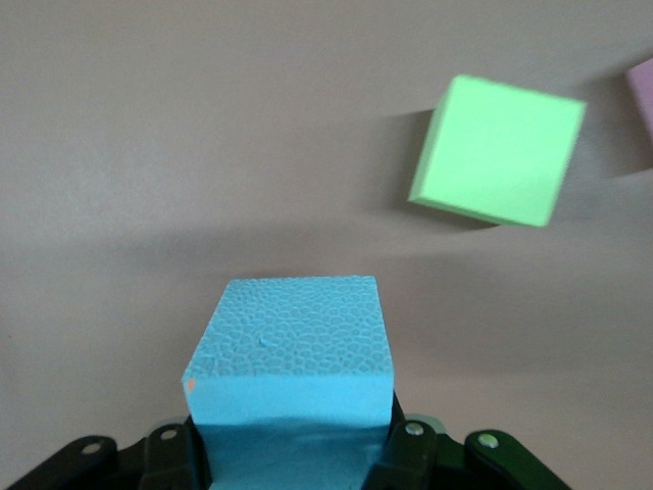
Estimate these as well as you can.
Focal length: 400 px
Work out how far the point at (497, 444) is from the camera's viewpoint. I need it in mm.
102
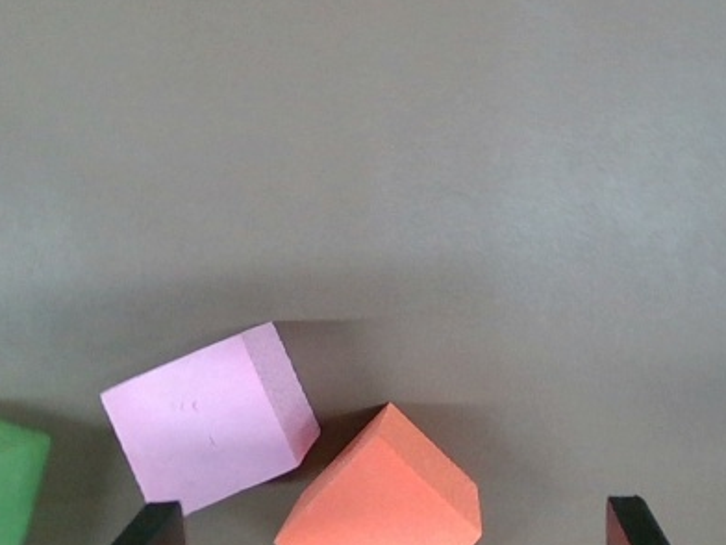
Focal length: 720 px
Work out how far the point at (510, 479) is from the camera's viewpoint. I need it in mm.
345
